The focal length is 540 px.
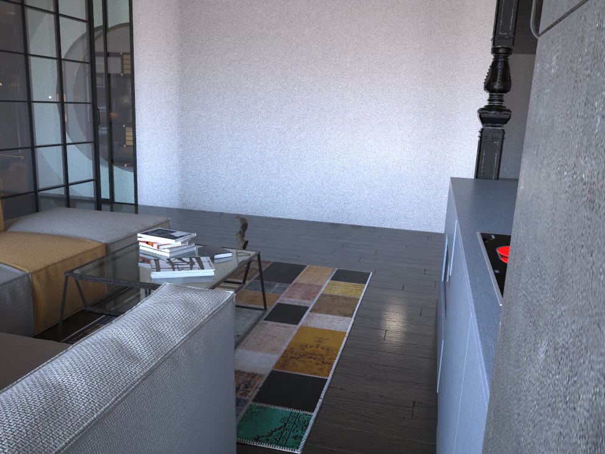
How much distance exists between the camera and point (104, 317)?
304 cm

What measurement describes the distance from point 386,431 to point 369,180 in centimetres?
391

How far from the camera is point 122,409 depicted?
3.75ft

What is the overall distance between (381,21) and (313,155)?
1.53 meters

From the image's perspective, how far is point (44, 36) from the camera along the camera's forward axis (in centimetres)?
456

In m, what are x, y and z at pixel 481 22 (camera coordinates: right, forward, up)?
(1.74, 5.23, 1.99)

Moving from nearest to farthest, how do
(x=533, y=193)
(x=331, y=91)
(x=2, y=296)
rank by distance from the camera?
(x=533, y=193), (x=2, y=296), (x=331, y=91)

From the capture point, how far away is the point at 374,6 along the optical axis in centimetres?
543

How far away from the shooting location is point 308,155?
232 inches

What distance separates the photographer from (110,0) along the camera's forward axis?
612 cm

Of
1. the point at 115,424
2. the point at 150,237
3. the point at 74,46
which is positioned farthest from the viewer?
the point at 74,46

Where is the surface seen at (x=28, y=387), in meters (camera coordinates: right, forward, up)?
(-0.57, 1.11, -0.33)

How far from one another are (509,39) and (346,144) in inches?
98.4

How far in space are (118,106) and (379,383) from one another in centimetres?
509

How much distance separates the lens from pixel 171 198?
252 inches

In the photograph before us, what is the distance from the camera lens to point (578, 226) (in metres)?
0.38

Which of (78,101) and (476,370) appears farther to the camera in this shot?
(78,101)

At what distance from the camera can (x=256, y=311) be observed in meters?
3.30

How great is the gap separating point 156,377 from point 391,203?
4.74m

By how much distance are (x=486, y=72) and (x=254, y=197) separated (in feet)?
9.11

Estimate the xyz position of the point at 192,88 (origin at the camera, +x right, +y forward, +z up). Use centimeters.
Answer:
(-124, 607, 156)

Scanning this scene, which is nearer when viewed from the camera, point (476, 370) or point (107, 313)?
point (476, 370)

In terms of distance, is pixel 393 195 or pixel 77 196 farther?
pixel 393 195
